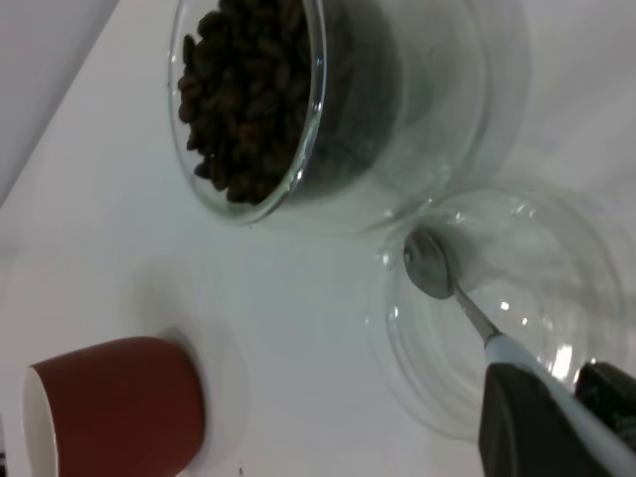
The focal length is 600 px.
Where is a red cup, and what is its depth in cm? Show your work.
Location: (113, 407)
Edges: (23, 406), (203, 406)
Apparent span = 203 - 23 = 180 px
Actual span ≈ 11.0 cm
Distance = focal length · actual span / apparent span = 600 · 11.0 / 180 = 36.7 cm
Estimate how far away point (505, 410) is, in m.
0.105
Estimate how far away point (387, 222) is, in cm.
24.2
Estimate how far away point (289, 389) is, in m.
0.303
